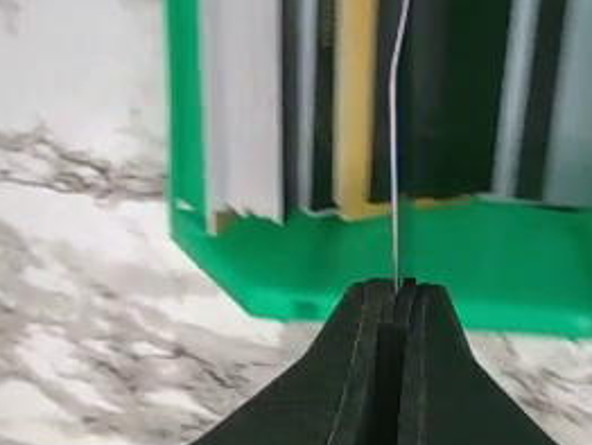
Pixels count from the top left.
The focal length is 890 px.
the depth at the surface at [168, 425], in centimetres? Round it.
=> It's roughly 39 cm from the lens.
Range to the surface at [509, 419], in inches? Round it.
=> 3 in or so.
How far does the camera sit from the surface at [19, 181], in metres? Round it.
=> It's roughly 0.36 m from the lens.
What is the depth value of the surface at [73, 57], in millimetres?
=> I'd estimate 335 mm.
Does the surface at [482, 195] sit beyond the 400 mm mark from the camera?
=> no
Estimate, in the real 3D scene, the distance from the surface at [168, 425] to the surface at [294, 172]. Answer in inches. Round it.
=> About 6 in, straight-line.
